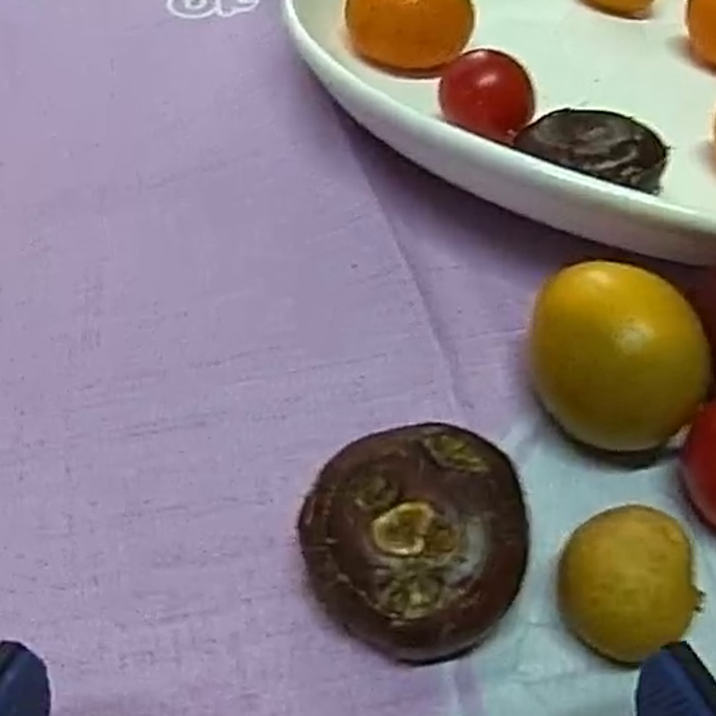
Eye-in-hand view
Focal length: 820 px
Does a band rising from the image's bottom edge touch the yellow fruit at <617, 339> before it touches the dark round fruit at <417, 537>? Format: JSON
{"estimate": "no"}
If the yellow fruit at <617, 339> started tipping sideways toward the dark round fruit at <417, 537>, which side of the yellow fruit at <617, 339>, right or left as the camera sees it, would need a brace? Format: JSON
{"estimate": "left"}
If a tape measure were stretched from the dark round fruit at <417, 537> to the yellow fruit at <617, 339>, which way would it unroll in the image, left or right? Format: JSON
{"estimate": "right"}
Hit the white plate at <580, 55> from its right side, as seen in the image: would it move toward the picture's middle? Format: JSON
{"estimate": "yes"}
